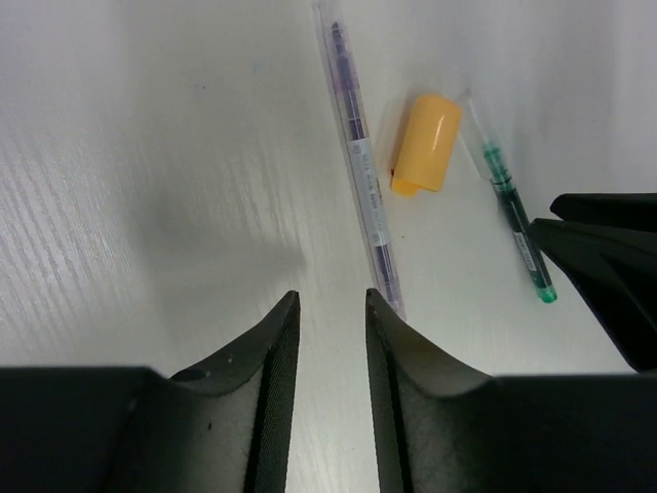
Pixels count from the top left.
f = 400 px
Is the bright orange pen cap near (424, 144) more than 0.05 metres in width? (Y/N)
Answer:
N
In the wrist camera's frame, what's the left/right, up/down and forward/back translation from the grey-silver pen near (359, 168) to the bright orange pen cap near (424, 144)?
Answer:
0.028 metres right / 0.010 metres up / 0.005 metres back
